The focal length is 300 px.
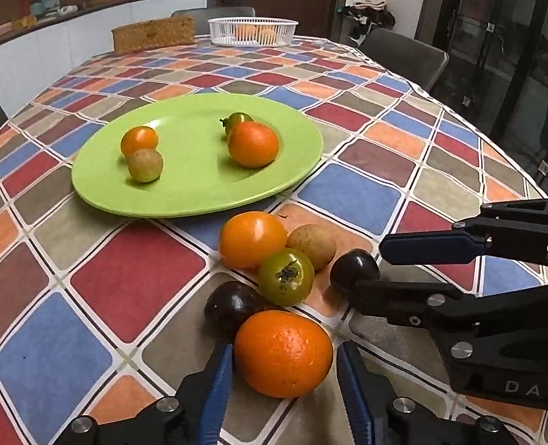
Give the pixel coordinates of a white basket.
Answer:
[252, 32]

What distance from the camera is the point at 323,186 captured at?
23.5cm

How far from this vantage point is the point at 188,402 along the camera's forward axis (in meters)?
0.073

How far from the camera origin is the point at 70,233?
0.183 meters

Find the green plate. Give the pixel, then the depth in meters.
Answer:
(191, 195), 0.193 meters

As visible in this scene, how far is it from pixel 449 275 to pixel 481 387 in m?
0.127

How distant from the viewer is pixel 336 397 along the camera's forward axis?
0.117 m

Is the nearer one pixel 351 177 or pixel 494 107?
pixel 351 177

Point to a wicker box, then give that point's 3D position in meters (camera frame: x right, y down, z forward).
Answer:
(153,33), at (-0.360, -0.590, 0.728)

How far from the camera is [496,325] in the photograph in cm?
7.7

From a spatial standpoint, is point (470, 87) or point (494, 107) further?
point (470, 87)

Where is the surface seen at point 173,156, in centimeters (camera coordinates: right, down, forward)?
(-8.8, -6.0, 25.0)

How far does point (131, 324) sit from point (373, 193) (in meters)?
0.199

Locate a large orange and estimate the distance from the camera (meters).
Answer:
(284, 354), 0.100 meters

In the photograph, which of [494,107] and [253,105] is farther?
[494,107]

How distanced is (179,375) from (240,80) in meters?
0.446

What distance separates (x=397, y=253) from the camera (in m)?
0.155

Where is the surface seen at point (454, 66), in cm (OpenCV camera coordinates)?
(106.5, -101.7, 142.0)

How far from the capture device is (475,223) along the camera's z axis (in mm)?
130

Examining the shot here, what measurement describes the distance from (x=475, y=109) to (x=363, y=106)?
1438 mm

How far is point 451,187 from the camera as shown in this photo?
264 mm
